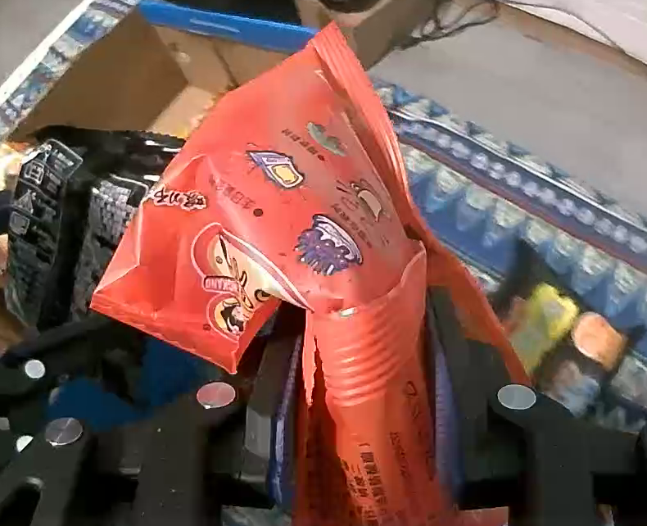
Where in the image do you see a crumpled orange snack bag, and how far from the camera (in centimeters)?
[296, 252], 8.8 centimeters

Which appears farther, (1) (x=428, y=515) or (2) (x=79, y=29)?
(2) (x=79, y=29)

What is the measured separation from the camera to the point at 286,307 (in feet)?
0.324

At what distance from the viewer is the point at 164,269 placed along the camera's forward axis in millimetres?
98

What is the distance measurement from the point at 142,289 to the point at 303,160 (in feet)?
0.139

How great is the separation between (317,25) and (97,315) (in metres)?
0.862

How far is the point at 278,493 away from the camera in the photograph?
0.234ft

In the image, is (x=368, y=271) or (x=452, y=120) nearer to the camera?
(x=368, y=271)

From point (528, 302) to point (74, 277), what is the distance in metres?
0.238

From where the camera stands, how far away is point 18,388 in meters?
0.136

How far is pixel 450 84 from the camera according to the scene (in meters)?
0.848

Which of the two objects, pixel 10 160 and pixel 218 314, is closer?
pixel 218 314

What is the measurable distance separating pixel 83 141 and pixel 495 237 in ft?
0.848

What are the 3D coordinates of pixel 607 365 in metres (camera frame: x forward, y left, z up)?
(0.257, -0.162, -0.066)

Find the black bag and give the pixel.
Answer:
(75,228)

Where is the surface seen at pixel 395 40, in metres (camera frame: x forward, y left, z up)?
(0.893, -0.135, 0.423)

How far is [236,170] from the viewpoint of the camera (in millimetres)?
96

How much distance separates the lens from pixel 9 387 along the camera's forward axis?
134 millimetres

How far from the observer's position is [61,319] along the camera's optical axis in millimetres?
181
